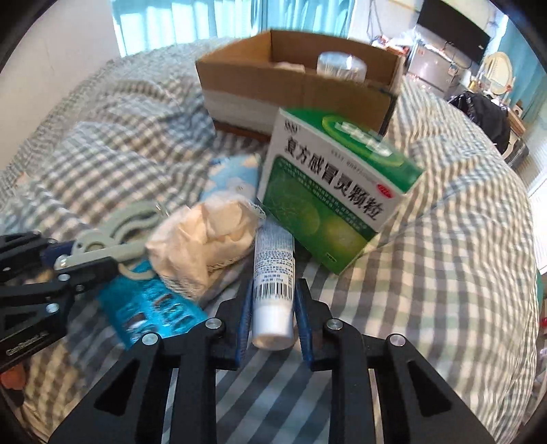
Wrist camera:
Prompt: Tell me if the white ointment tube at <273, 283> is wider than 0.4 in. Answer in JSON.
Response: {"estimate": true}

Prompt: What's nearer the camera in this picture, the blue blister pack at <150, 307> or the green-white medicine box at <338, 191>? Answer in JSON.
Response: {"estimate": "green-white medicine box"}

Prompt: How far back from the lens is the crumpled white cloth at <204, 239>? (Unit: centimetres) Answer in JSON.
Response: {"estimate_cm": 15.0}

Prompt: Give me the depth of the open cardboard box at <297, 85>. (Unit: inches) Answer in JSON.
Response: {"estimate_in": 6.1}

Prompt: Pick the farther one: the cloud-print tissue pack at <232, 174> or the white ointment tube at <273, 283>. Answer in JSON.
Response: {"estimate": "cloud-print tissue pack"}

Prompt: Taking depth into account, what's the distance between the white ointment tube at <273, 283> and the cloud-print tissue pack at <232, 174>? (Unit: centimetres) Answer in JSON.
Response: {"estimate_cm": 12.2}

